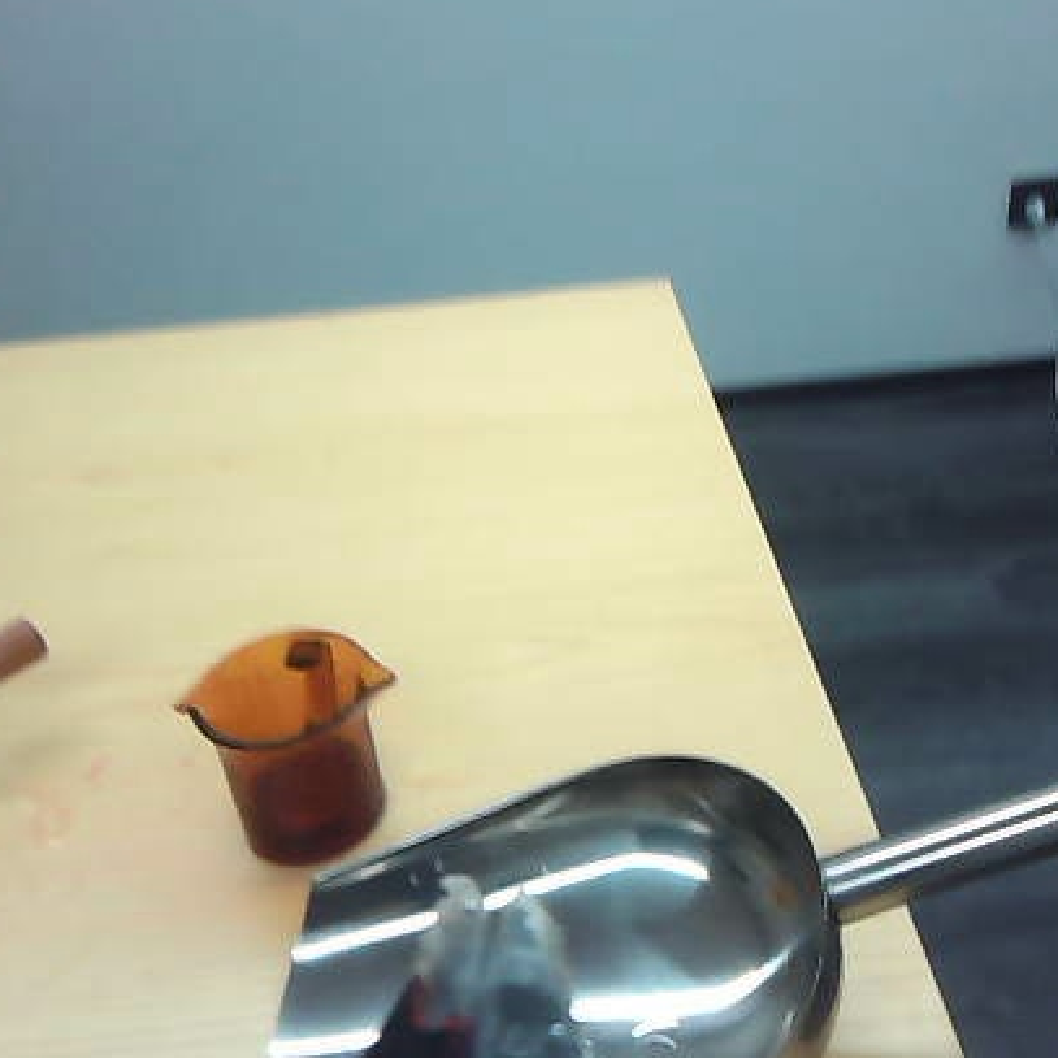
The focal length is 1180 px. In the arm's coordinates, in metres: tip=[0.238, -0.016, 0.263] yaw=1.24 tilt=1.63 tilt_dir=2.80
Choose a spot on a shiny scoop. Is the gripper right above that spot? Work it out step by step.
Shiny scoop: pixel (617, 918)
Going straight down, the gripper lands: below the picture
Gap right in the picture ~ -0.008 m
Gap up in the picture ~ 0.182 m
Picture right, in the arm's axes = (cos(yaw), sin(yaw)) = (cos(1.24), sin(1.24)) = (0.325, 0.946)
Picture up, in the arm's axes = (-sin(yaw), cos(yaw)) = (-0.946, 0.325)
Move = gap right * picture right + gap up * picture up = -0.008 * (0.325, 0.946) + 0.182 * (-0.946, 0.325) = (-0.175, 0.052) m
Target = tip + move = (0.238, -0.016) + (-0.175, 0.052) = (0.063, 0.036) m
Length of the move = sqrt((-0.175)**2 + 0.052**2) = 0.183 m
Lined up (within 0.02 m)? 0.183 >= 0.02, so no
